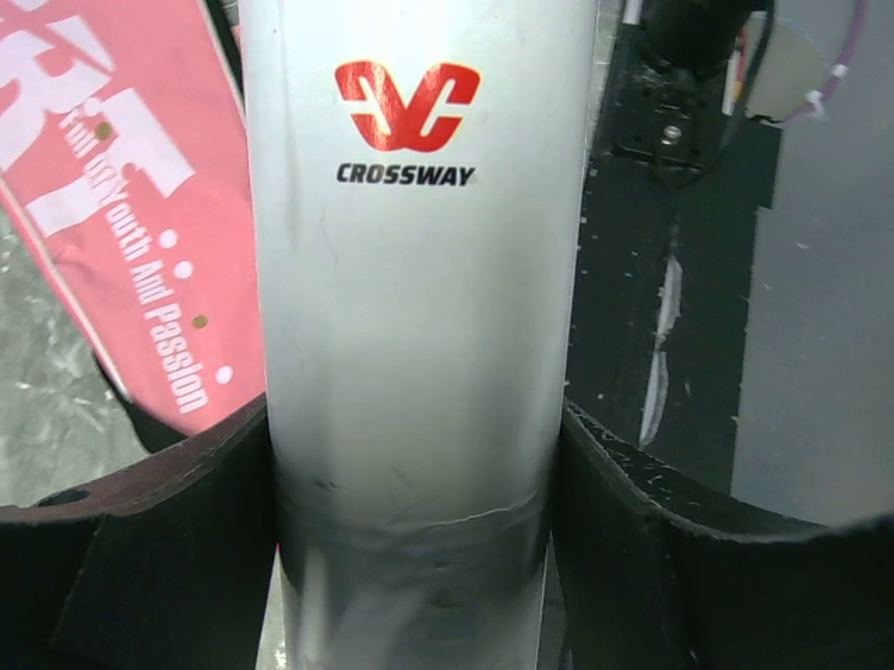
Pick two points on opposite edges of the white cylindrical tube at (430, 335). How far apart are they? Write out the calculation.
True span ≈ 5.6 cm
Opposite edges: (264, 335), (566, 335)
Span in the image = 566 - 264 = 302 px
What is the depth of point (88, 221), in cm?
34.3
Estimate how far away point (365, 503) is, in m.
0.097
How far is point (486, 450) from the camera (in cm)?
9.6
